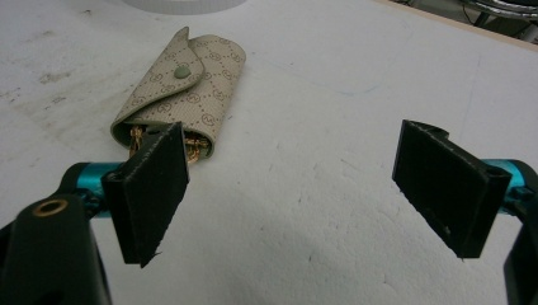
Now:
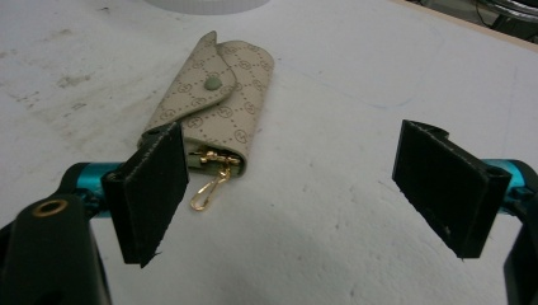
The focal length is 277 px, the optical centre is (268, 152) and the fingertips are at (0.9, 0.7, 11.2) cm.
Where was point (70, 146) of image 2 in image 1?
[49, 136]
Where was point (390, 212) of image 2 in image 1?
[350, 187]
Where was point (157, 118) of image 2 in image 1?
[129, 105]
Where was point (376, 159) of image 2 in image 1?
[340, 140]
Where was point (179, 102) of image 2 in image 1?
[150, 90]
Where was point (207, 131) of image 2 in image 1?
[175, 115]
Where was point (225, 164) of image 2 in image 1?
[194, 146]
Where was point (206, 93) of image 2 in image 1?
[175, 81]
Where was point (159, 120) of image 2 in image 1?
[130, 106]
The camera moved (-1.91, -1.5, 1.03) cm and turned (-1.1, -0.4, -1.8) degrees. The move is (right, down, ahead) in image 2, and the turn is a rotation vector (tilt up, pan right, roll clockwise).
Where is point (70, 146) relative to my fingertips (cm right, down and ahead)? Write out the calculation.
In image 1: (49, 136)
Lens distortion: small
Without the rotation = (49, 136) rotated by (1.1, 0.4, 1.8) degrees = (52, 124)
Disparity in y = 124 − 146 = -22 px
Pixels from centre = 124 − 152 = -28 px
Depth = (focal length × move down − pixels from centre × move ahead) / disparity = (277 × (-1.5) − (-28) × 1.03) / (-22) = (-415.5 − (-28.84)) / (-22) = -386.66 / (-22) = 17.6 cm
Right of the camera = (x − centre x) × depth / focal length = (70 − 268) × 17.6 / 277 = -12.6 cm
Down from the camera = (y − centre y) × depth / focal length = (146 − 152) × 17.6 / 277 = -0.4 cm
From the fingertips = (right, down, depth) − fingertips = (-12.6, -0.4, 17.6) − (0.9, 0.7, 11.2) = (-13.5, -1.1, 6.4) cm
Would the fingertips close on that exact spot? no
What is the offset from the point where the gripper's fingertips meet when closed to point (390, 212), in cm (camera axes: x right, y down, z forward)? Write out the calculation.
In image 1: (350, 187)
Lens distortion: small
Without the rotation = (350, 187) rotated by (1.1, 0.4, 1.8) degrees = (351, 184)
Disparity in x = 351 − 390 = -39 px
Pixels from centre = 351 − 268 = 83 px
Depth = (focal length × move right − pixels from centre × move ahead) / disparity = (277 × (-1.91) − 83 × 1.03) / (-39) = (-529.07 − 85.49) / (-39) = -614.56 / (-39) = 15.8 cm
Right of the camera = (x − centre x) × depth / focal length = (390 − 268) × 15.8 / 277 = 7.0 cm
Down from the camera = (y − centre y) × depth / focal length = (212 − 152) × 15.8 / 277 = 3.4 cm
From the fingertips = (right, down, depth) − fingertips = (7.0, 3.4, 15.8) − (0.9, 0.7, 11.2) = (6.1, 2.7, 4.6) cm
Would the fingertips close on that exact spot? no
